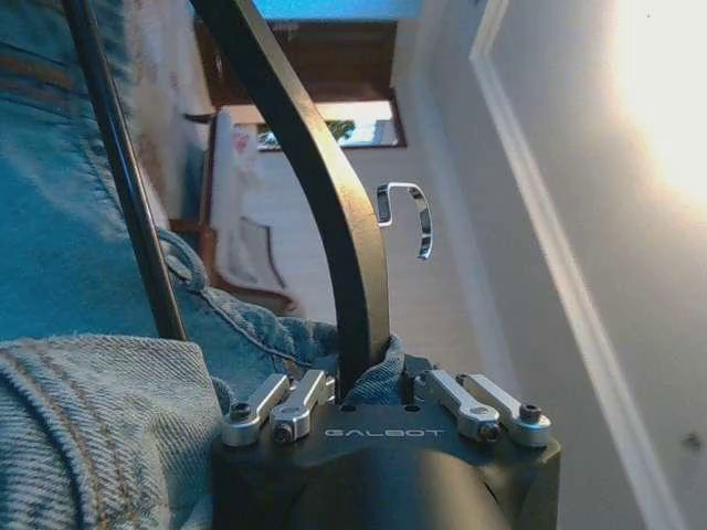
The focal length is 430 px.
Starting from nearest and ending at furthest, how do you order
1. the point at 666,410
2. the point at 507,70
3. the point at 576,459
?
the point at 666,410
the point at 576,459
the point at 507,70

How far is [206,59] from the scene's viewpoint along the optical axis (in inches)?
167.93

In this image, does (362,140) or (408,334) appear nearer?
(408,334)

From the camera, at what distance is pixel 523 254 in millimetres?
3105

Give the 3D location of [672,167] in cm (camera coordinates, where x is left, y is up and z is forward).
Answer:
(-149.1, 46.3, 196.8)

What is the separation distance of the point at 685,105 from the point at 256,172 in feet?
9.899

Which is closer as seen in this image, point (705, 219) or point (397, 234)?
point (705, 219)

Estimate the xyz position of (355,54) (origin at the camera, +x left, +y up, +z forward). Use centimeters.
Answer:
(-7.1, 221.7, 446.8)

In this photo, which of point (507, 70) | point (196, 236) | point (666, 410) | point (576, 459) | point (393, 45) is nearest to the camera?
point (196, 236)

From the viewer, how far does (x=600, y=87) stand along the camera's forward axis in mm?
2380

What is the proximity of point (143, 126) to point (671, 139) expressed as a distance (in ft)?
9.043

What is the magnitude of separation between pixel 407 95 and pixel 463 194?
1.507 meters

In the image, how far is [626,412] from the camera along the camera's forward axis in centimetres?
230.3

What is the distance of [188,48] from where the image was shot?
12.402ft

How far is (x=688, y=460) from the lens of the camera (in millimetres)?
1991

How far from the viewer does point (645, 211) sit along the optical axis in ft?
7.002

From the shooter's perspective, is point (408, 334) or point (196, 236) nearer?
point (196, 236)

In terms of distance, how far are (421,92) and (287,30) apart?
161.4 cm

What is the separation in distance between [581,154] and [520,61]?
1.033 m

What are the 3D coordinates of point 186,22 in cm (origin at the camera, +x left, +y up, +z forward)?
(141.2, 214.0, 373.1)

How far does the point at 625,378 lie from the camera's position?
2345 mm

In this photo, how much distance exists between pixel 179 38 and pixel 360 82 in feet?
6.434

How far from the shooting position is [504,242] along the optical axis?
3379mm
